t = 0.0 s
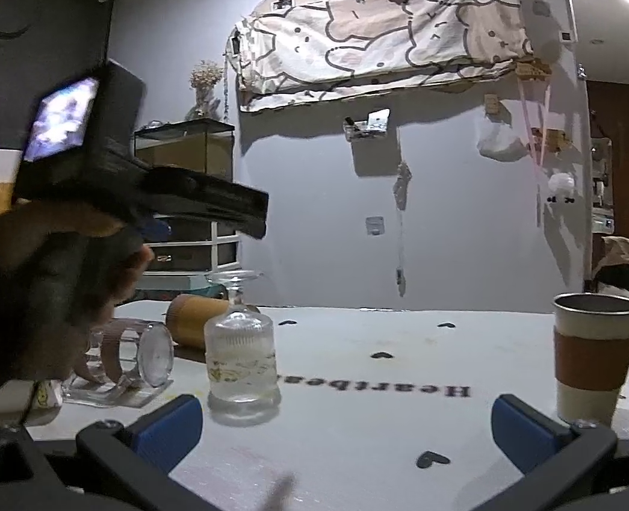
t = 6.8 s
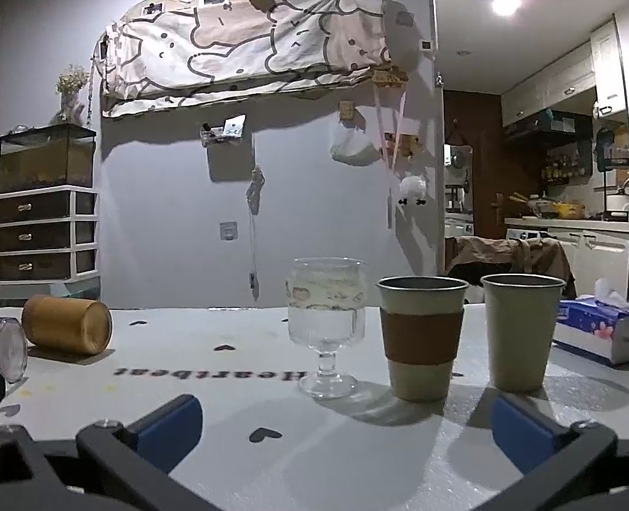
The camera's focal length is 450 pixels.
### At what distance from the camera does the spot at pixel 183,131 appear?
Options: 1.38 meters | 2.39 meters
1.38 meters

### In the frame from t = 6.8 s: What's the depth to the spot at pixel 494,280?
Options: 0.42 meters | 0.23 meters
0.42 meters

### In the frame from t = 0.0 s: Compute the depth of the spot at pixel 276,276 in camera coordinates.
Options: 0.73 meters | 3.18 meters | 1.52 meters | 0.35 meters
1.52 meters

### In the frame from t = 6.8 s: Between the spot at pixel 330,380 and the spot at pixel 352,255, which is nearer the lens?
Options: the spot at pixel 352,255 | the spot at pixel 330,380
the spot at pixel 330,380

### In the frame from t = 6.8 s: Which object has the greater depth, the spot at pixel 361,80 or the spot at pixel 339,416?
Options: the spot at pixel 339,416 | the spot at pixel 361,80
the spot at pixel 361,80

